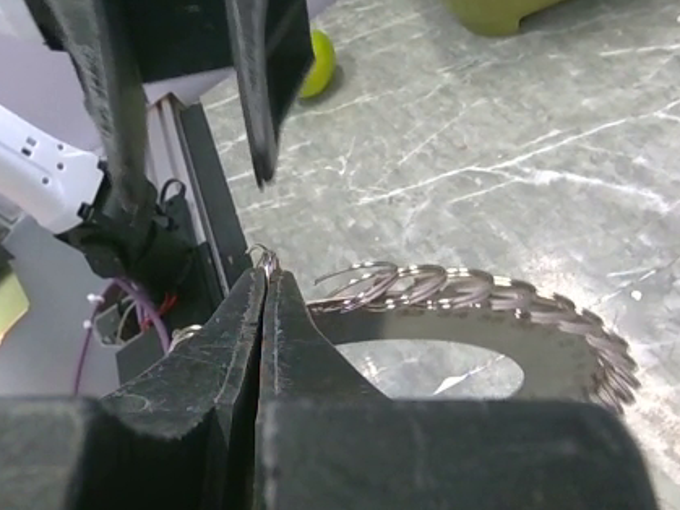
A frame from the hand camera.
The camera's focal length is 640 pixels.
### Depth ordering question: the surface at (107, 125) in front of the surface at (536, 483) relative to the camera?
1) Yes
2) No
2

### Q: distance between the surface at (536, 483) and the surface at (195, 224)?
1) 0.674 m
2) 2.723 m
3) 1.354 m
1

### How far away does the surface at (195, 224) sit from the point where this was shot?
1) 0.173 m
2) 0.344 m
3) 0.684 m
3

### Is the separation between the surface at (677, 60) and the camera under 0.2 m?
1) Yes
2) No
2

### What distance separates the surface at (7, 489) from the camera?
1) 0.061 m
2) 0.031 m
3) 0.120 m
2

